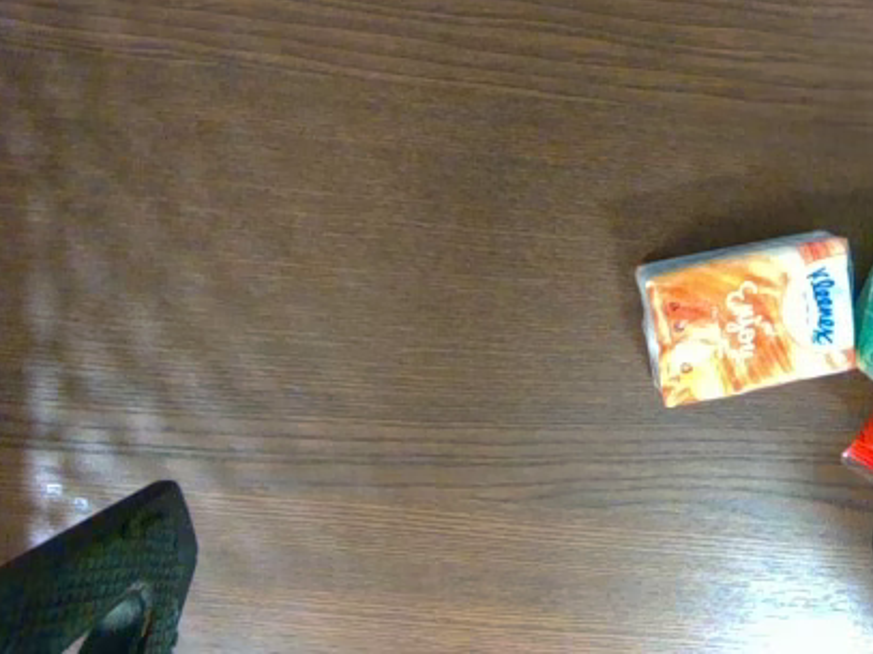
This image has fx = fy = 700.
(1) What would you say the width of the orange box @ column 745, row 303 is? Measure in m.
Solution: Something like 0.055 m.
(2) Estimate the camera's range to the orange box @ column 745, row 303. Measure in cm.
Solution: Maybe 25.6 cm.
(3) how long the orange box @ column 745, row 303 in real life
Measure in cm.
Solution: Probably 7.7 cm.
